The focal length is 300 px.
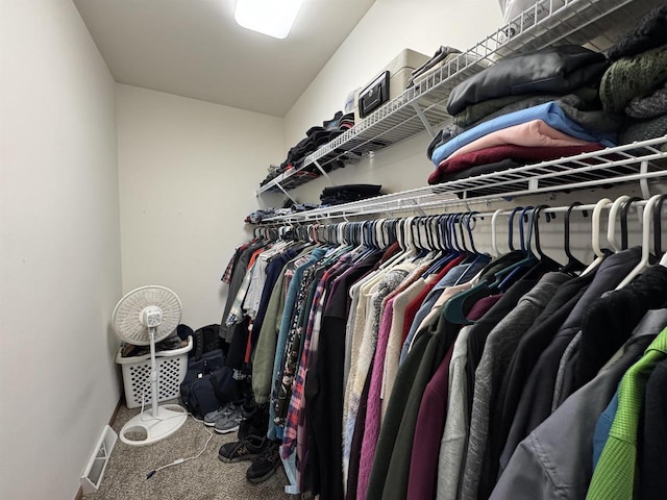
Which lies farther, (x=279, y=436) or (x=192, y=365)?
(x=192, y=365)

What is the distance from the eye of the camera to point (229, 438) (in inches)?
70.1

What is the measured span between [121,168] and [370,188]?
6.97ft

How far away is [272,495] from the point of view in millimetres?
1352

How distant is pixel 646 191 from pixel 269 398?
1414 millimetres

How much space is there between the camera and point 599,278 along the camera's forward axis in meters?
0.46

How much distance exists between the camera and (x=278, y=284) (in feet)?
4.57

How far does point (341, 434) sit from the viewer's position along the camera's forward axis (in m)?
0.89

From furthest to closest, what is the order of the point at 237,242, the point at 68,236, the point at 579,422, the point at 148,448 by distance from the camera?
the point at 237,242
the point at 148,448
the point at 68,236
the point at 579,422

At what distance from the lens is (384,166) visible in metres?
1.54

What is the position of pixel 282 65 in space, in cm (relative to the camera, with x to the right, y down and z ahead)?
(-36, -132, 212)

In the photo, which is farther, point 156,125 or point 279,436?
point 156,125

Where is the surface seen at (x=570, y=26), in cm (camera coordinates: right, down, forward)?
(53, -50, 67)

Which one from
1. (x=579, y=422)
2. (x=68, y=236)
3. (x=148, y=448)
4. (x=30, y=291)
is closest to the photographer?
(x=579, y=422)

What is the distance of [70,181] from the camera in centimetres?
142

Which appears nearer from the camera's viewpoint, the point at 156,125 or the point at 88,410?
the point at 88,410

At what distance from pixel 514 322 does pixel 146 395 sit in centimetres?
246

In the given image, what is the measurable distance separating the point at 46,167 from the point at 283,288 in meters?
1.07

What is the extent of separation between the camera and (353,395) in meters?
0.80

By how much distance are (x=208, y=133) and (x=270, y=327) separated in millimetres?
2117

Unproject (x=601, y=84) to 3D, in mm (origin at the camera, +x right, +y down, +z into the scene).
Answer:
(496, -305, 551)

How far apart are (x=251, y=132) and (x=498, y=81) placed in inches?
104

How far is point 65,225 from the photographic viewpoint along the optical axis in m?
1.35
